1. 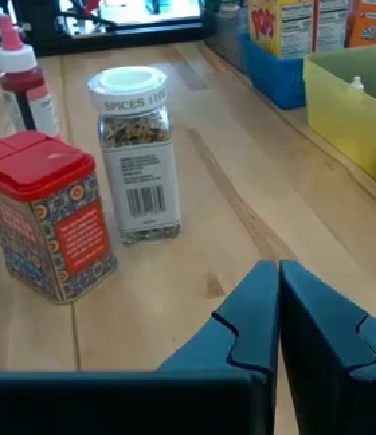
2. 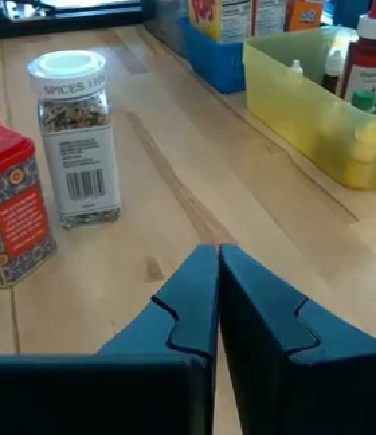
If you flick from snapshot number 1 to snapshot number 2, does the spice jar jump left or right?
Left

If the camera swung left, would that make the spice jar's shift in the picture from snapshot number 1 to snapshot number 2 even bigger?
No

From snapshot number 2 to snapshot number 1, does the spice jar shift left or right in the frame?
Right

